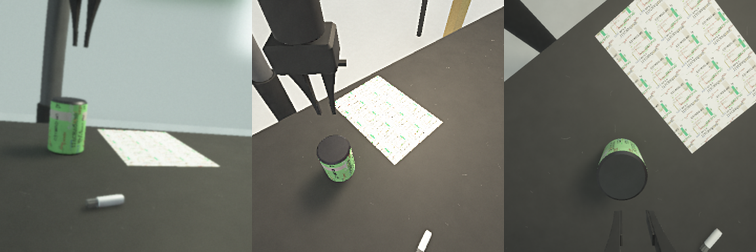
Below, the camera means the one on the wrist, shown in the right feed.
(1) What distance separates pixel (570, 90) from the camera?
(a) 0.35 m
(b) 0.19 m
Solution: a
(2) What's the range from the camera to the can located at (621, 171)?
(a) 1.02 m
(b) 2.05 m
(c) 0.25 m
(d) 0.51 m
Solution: c
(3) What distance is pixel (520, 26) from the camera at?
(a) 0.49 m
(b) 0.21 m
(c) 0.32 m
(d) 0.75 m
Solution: a
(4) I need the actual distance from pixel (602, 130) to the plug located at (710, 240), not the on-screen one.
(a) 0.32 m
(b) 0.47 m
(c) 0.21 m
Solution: a
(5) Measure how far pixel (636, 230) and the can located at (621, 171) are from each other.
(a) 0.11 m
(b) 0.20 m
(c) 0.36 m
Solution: b
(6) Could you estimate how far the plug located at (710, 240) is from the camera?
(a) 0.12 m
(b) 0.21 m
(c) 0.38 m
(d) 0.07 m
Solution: c
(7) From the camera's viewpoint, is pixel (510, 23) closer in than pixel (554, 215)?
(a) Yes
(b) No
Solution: b
